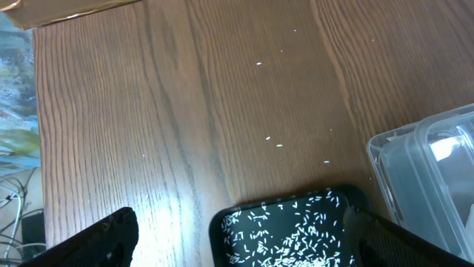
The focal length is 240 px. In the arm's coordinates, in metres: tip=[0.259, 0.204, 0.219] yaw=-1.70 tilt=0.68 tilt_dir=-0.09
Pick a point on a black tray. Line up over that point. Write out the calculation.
Black tray: at (267, 233)
Where the gripper would land: (242, 196)
Gap right in the picture ≈ 0.032 m
Gap up in the picture ≈ -0.044 m
Picture right, in the arm's axes = (cos(yaw), sin(yaw)) = (cos(-1.70), sin(-1.70)) = (-0.129, -0.992)
Picture up, in the arm's axes = (-sin(yaw), cos(yaw)) = (0.992, -0.129)
Move = gap right × picture right + gap up × picture up = 0.032 × (-0.129, -0.992) + (-0.044) × (0.992, -0.129) = (-0.048, -0.026) m
Goal = tip + move = (0.259, 0.204) + (-0.048, -0.026) = (0.211, 0.178) m
Distance to move = √((-0.048)² + (-0.026)²) = 0.055 m
Lined up to begin with (within 0.02 m)? 0.055 ≥ 0.02, so no
